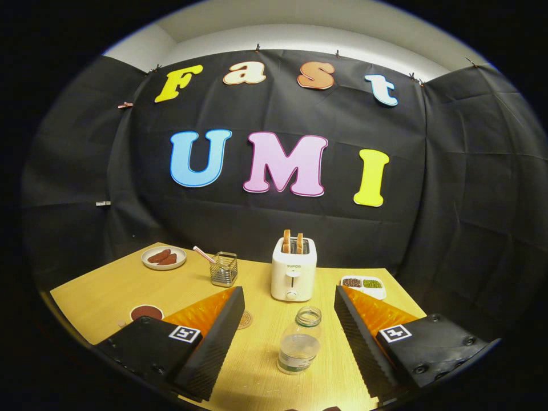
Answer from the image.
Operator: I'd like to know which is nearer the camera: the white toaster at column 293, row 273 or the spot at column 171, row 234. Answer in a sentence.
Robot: The nearer to the camera, of the white toaster at column 293, row 273 and the spot at column 171, row 234, is the white toaster at column 293, row 273.
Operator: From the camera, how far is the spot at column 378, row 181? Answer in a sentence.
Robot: By my estimate, the spot at column 378, row 181 is 775 mm from the camera.
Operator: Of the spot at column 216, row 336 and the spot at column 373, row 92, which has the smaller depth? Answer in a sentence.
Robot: Between the spot at column 373, row 92 and the spot at column 216, row 336, the nearer to the camera turns out to be the spot at column 216, row 336.
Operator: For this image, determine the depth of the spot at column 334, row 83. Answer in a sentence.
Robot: By my estimate, the spot at column 334, row 83 is 751 mm from the camera.
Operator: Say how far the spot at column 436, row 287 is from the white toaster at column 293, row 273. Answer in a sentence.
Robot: In the real scene, the spot at column 436, row 287 and the white toaster at column 293, row 273 are separated by 870 mm, point to point.
